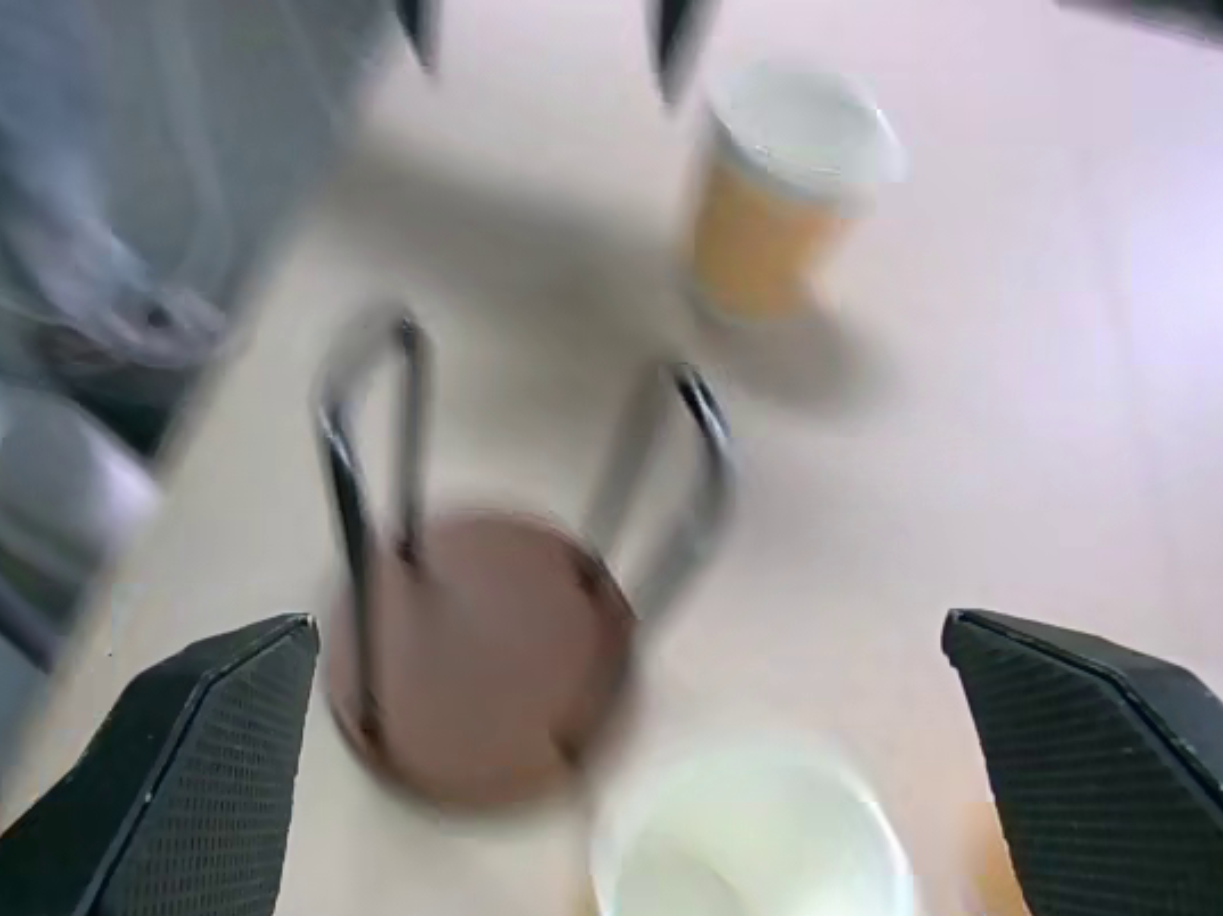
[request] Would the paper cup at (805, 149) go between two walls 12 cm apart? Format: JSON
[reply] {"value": true}
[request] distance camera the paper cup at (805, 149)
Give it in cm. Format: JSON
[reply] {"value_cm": 37}
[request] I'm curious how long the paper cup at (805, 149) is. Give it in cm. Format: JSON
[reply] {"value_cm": 10}
